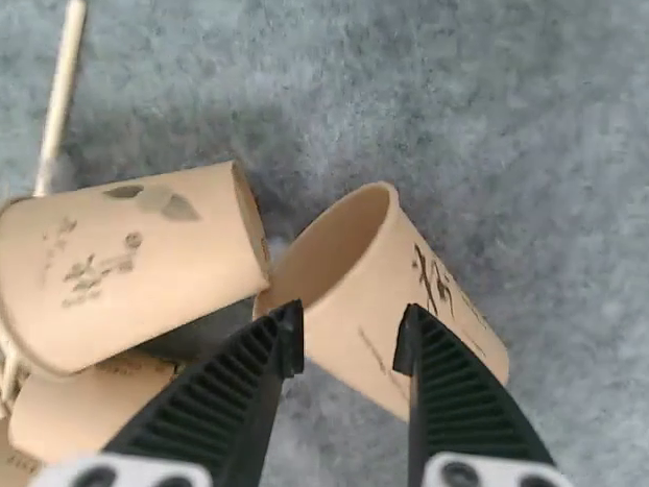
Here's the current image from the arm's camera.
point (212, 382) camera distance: 3.8 inches.
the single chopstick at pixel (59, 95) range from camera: 7.9 inches.
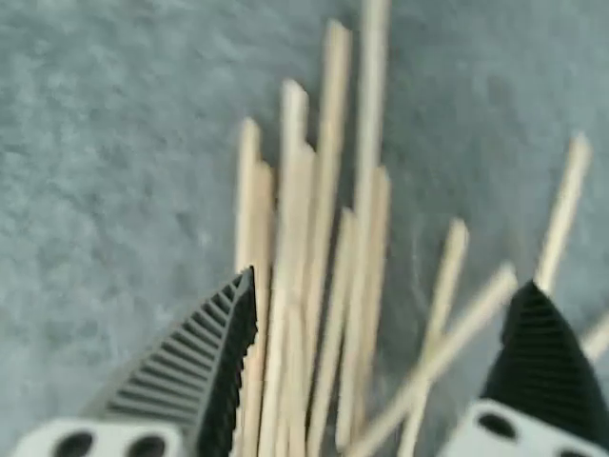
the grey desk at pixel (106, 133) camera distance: 6.2 inches.
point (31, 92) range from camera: 6.0 inches.
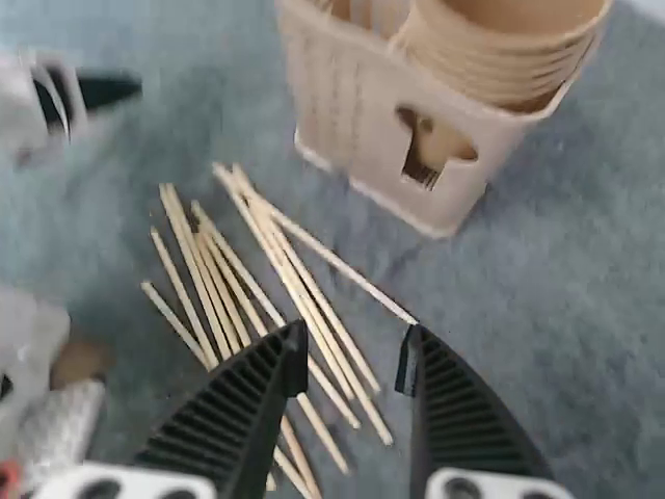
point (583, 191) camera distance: 13.5 inches.
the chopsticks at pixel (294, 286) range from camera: 12.9 inches.
